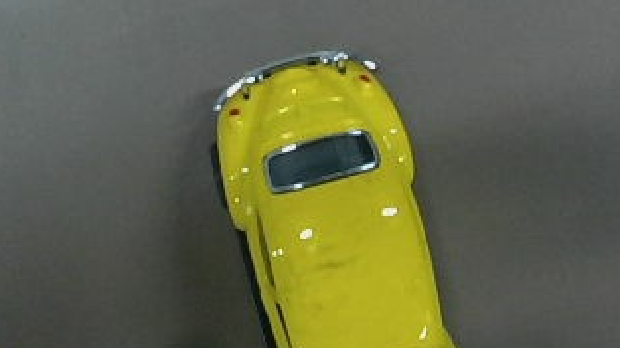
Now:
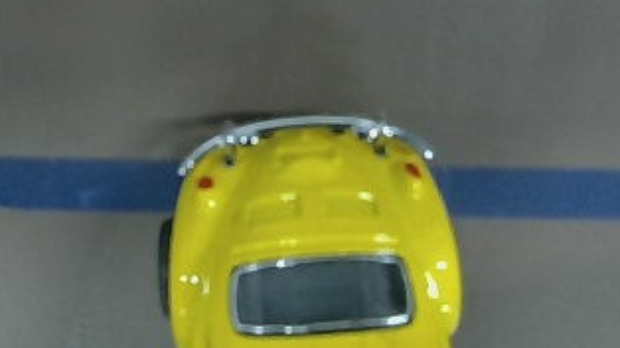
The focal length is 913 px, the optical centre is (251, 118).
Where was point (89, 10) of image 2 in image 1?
out of view
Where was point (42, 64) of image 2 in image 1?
out of view
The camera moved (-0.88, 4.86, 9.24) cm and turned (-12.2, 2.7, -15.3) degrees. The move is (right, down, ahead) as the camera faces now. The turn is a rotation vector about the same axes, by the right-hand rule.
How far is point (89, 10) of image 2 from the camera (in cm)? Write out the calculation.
Same point in image 1: out of view, so can't triangulate
Estimated depth ≈ 15.8 cm
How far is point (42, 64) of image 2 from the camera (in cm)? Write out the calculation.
Same point in image 1: out of view, so can't triangulate
Estimated depth ≈ 16.1 cm
